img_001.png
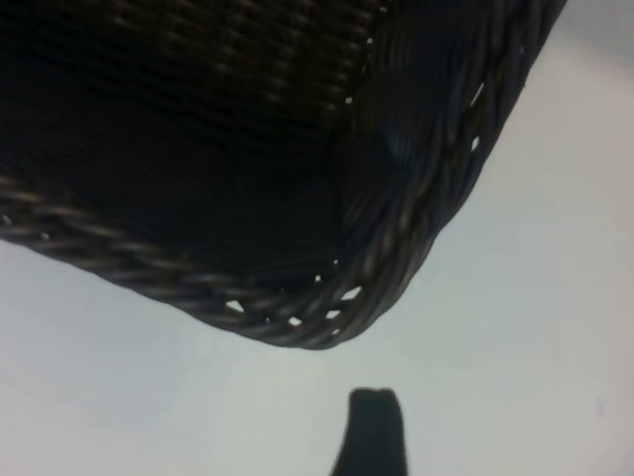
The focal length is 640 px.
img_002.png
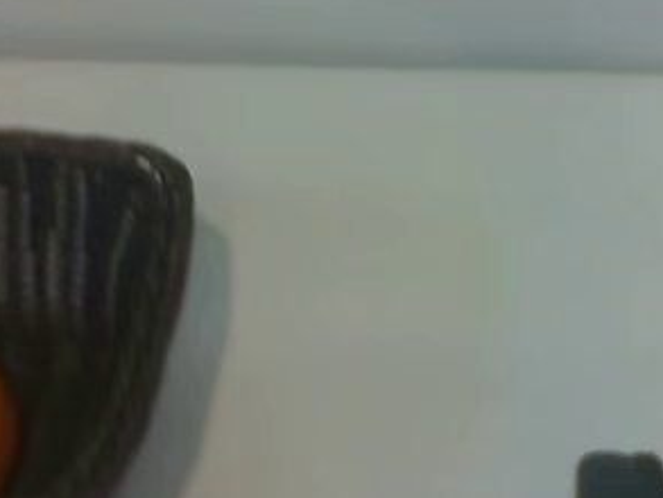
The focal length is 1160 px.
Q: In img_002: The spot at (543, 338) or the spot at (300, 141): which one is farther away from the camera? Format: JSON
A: {"estimate": "spot at (300, 141)"}
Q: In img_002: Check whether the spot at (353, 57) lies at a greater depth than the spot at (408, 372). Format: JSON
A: {"estimate": true}
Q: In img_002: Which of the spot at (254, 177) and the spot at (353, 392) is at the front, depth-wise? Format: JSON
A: {"estimate": "spot at (353, 392)"}
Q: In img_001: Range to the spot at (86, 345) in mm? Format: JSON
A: {"estimate_mm": 307}
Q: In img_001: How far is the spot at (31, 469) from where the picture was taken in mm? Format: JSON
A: {"estimate_mm": 314}
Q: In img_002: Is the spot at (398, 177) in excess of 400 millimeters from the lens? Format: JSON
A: {"estimate": true}
